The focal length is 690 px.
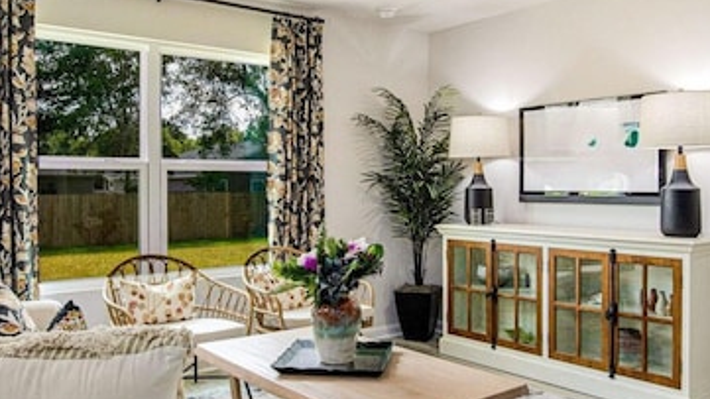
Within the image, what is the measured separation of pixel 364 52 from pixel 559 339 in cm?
262

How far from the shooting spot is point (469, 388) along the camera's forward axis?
2515 millimetres

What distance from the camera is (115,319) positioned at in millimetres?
3791

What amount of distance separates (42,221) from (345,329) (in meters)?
2.34

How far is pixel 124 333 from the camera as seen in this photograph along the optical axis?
1417mm

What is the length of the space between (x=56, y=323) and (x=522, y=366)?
9.76 feet

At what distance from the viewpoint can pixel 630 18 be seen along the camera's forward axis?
4.29 m

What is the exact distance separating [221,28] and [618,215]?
9.46 ft

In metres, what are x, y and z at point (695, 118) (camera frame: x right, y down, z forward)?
(1.79, -0.42, 3.62)

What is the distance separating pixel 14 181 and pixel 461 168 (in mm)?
3170

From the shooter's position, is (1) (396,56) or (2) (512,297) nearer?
(2) (512,297)

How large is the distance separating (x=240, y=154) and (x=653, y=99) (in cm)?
275

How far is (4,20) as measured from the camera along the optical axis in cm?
380

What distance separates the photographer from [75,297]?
4206mm

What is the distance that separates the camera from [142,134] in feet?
14.8

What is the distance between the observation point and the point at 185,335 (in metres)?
1.41

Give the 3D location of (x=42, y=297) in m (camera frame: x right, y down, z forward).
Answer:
(-1.83, 0.58, 4.09)

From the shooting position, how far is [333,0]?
4860mm

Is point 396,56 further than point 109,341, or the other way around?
point 396,56

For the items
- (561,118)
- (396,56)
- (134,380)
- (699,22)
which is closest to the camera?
(134,380)

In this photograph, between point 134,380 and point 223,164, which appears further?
point 223,164

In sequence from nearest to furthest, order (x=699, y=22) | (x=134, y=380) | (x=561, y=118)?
(x=134, y=380), (x=699, y=22), (x=561, y=118)

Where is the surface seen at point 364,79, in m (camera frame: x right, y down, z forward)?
(0.08, -0.93, 5.42)
